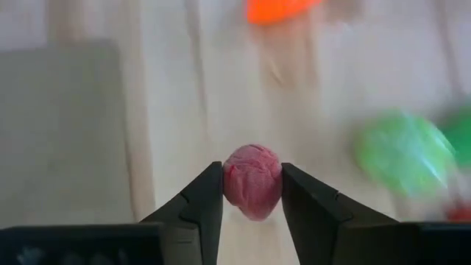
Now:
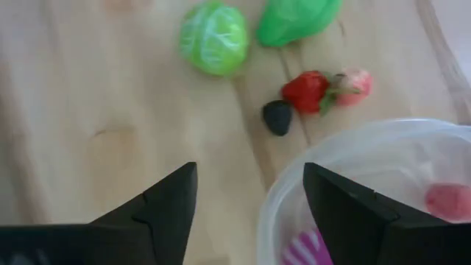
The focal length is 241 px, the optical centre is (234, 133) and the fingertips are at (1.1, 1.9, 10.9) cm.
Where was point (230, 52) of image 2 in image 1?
[436, 182]
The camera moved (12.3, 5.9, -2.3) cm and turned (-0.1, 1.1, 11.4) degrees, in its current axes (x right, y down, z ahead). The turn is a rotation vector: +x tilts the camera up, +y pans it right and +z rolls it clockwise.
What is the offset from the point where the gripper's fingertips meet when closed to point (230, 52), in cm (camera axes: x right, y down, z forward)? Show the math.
Same point in image 1: (436, 182)
Lens distortion: small
With the camera's turn undone = (436, 182) rotated by (0.1, -1.1, -11.4) degrees = (434, 141)
Parallax in x = 434 - 230 = 204 px
Pixels from centre = 434 - 234 = 200 px
Depth = (focal length · move right - pixels from centre · move ahead) / parallax = (241 · 12.3 - 200 · (-2.3)) / 204 = (2964.3 - (-460)) / 204 = 3424.3 / 204 = 16.8 cm
Right of the camera = (x - centre x) · depth / focal length = (230 - 234) · 16.8 / 241 = -0.3 cm
Down from the camera = (y - centre y) · depth / focal length = (52 - 133) · 16.8 / 241 = -5.6 cm
From the fingertips = (right, down, depth) - fingertips = (-0.3, -5.6, 16.8) - (1.1, 1.9, 10.9) = (-1.4, -7.5, 5.9) cm
Between the fingers? no
